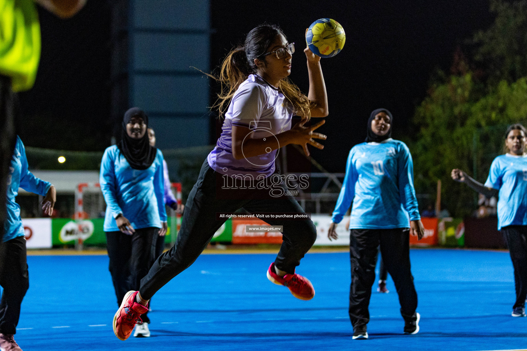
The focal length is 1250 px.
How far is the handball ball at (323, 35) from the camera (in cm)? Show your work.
Edges: (305, 37), (345, 37)
Real span ≈ 25.8 cm
Span in pixels = 345 − 305 = 40 px
Depth = focal length × real span / span in pixels = 1250 × 25.8 / 40 = 806.2 cm
